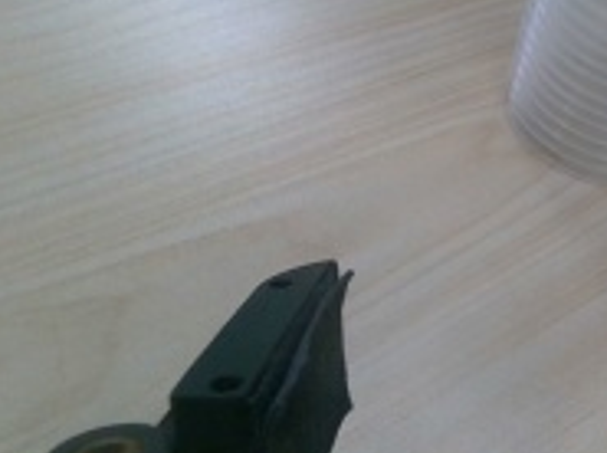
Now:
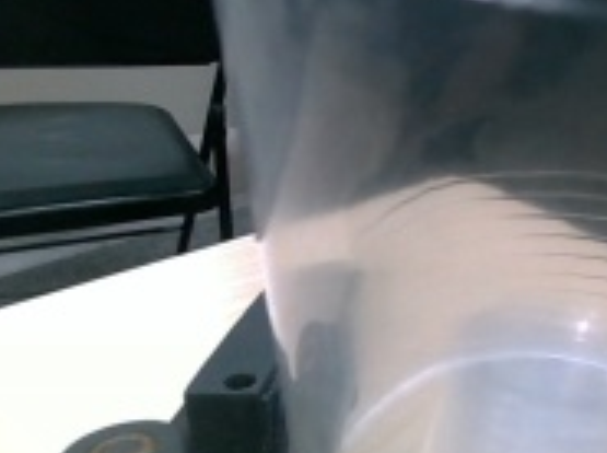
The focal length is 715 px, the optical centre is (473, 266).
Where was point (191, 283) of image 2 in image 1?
out of view
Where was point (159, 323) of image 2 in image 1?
out of view
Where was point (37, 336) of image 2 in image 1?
out of view
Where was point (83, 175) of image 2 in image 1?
out of view
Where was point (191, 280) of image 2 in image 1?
out of view
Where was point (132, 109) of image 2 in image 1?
out of view
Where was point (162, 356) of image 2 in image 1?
out of view
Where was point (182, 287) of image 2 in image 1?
out of view
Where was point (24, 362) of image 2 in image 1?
out of view
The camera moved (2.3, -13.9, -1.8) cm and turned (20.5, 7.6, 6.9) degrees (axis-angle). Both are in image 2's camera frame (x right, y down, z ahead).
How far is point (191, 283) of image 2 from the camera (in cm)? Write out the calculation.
In image 1: out of view, so can't triangulate
Estimated depth ~ 48.9 cm
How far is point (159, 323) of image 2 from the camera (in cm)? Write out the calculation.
In image 1: out of view, so can't triangulate
Estimated depth ~ 44.7 cm
